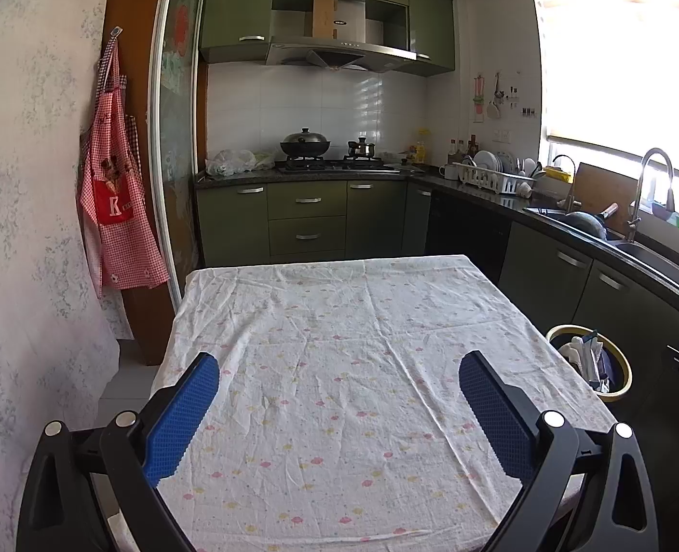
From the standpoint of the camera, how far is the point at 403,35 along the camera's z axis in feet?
5.08

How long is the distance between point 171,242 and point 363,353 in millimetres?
1015

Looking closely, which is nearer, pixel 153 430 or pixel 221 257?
pixel 153 430

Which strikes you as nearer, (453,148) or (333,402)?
(333,402)

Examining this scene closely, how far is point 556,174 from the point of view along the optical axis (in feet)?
4.04

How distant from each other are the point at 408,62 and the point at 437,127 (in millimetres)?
611

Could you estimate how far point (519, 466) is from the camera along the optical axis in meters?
0.06

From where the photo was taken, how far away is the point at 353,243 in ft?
6.17

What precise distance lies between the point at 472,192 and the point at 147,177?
1.43 meters

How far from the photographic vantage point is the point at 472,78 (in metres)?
1.64

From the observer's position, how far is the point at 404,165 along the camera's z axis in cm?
201.5

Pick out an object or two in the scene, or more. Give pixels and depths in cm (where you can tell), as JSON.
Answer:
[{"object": "bin", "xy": [620, 382]}, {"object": "stove", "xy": [329, 165], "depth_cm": 183.4}, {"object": "table", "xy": [338, 343], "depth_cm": 42.2}, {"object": "apron", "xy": [116, 199], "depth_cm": 81.8}]

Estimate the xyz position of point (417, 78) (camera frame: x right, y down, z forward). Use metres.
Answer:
(0.662, -1.649, 2.024)

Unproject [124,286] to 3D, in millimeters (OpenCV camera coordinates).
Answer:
(-839, 43, 940)

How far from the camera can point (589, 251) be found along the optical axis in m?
0.70

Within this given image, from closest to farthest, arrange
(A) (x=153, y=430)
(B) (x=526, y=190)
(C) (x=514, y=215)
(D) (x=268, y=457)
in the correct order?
(A) (x=153, y=430), (D) (x=268, y=457), (C) (x=514, y=215), (B) (x=526, y=190)

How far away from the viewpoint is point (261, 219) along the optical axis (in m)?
1.65

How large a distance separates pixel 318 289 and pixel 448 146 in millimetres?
1938
